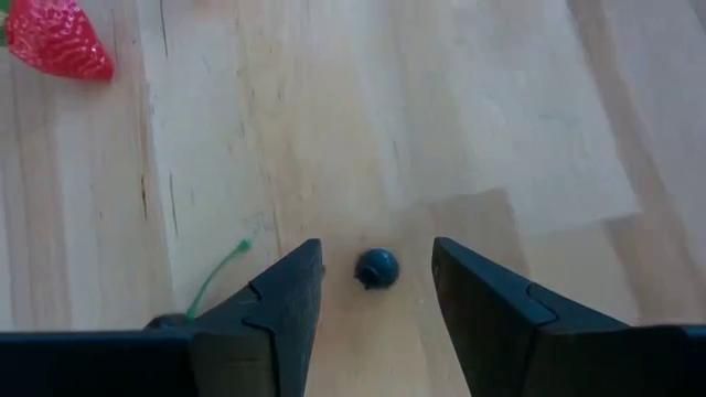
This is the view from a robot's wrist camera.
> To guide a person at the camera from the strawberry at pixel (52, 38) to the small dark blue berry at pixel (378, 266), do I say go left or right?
right
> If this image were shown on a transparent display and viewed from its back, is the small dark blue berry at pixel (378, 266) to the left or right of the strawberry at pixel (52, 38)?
left
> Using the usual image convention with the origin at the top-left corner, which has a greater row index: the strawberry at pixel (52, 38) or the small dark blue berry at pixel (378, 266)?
the small dark blue berry
